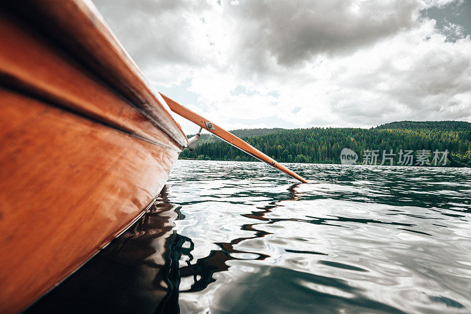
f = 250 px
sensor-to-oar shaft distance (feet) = 7
